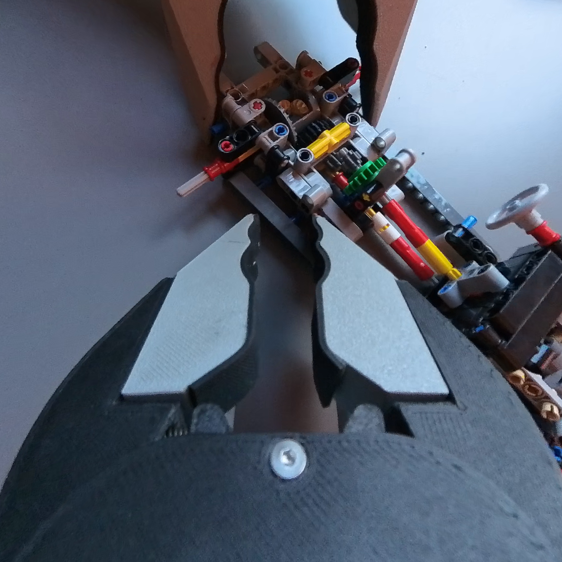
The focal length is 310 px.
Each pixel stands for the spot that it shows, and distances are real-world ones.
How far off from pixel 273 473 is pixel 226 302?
0.148ft

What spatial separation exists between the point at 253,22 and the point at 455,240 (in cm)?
17.0

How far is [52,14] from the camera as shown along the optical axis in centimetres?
15.8

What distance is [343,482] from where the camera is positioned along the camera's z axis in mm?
51

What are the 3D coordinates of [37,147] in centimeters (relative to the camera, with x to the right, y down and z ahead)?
(-12.1, -6.7, 14.8)

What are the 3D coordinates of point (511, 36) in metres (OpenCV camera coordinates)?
(0.154, -0.162, 0.184)

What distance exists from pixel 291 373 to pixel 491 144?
0.172m

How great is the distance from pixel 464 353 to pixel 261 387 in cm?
9.1

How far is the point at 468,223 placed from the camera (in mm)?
137

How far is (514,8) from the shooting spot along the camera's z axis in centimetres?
18.7

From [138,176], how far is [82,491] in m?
0.138

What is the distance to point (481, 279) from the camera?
0.117 metres

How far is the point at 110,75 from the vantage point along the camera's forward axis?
15.6 centimetres

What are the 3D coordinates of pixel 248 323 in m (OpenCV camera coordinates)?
(-0.008, 0.010, 0.081)

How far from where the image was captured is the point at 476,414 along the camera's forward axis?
0.206 feet

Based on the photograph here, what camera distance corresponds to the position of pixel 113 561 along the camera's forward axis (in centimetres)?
4.4

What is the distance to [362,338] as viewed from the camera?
77 mm

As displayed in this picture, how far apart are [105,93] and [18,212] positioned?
2.92 inches
